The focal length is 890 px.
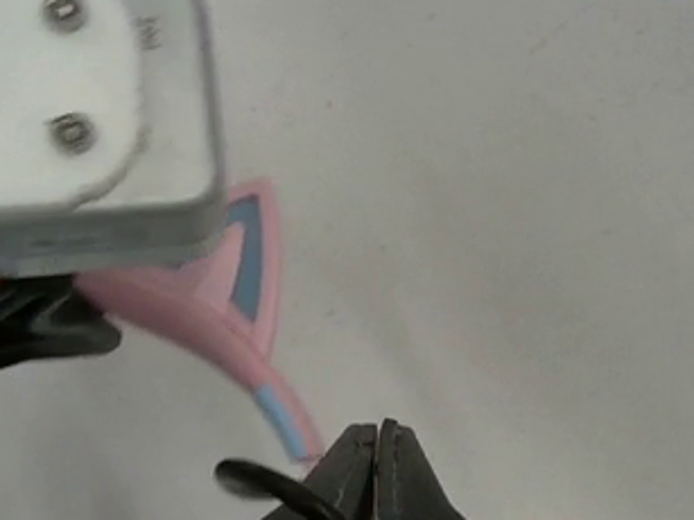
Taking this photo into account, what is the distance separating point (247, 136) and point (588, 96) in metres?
0.193

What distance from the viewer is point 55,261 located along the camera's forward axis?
0.496 feet

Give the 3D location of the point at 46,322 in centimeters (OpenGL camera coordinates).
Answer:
(-7.9, -1.7, -23.9)

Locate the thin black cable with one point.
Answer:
[285, 494]

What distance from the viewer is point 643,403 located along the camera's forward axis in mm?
423

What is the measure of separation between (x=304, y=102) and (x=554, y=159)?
0.145m

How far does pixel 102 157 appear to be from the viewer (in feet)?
0.437

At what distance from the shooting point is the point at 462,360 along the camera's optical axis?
0.444 m

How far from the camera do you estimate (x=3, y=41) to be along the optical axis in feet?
0.445

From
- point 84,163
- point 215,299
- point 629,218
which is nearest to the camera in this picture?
point 84,163

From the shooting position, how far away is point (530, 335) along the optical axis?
444 mm

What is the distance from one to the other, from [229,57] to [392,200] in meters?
0.135

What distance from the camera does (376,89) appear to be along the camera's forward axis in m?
0.515

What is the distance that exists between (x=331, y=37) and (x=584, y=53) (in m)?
0.146

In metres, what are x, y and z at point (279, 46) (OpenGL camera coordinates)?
(-0.038, 0.123, -0.534)

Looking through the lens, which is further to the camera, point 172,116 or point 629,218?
point 629,218

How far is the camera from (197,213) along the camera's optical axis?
0.465ft

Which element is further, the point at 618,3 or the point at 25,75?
the point at 618,3
